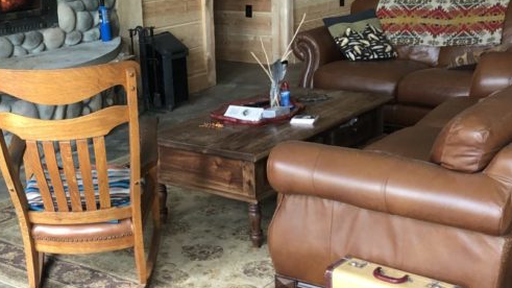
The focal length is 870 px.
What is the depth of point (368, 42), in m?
5.51
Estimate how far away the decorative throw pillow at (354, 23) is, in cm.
569.1
